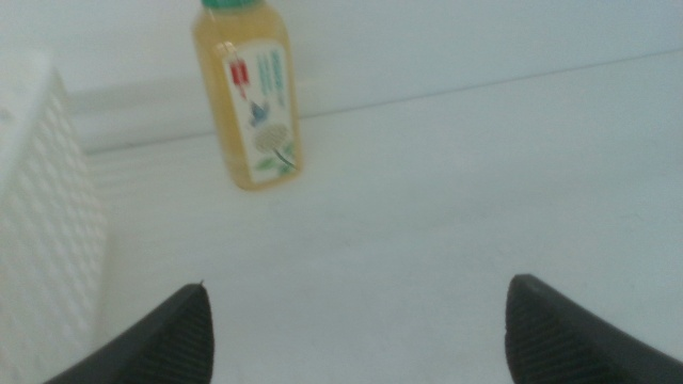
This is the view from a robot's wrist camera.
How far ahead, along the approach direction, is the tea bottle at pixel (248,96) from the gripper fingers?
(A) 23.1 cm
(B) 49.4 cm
A
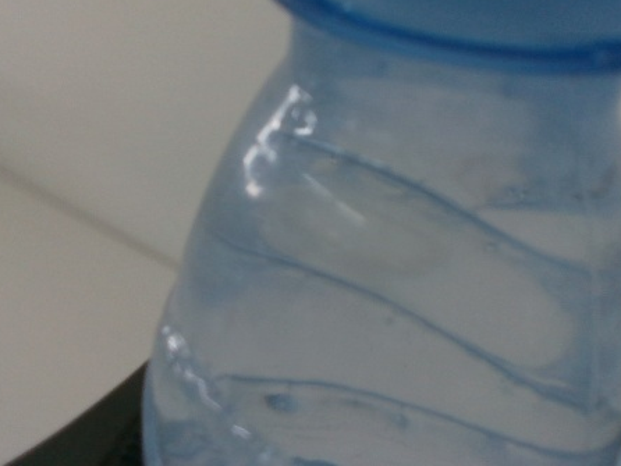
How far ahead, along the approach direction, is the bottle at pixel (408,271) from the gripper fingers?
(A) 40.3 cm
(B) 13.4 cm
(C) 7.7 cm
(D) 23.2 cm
B
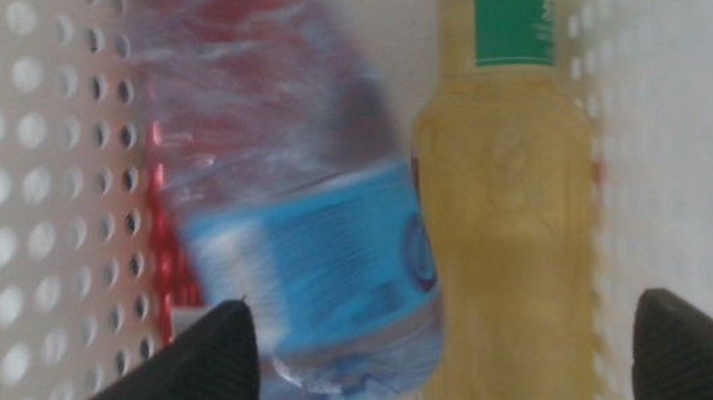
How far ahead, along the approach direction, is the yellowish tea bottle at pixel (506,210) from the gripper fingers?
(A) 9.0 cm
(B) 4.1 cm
A
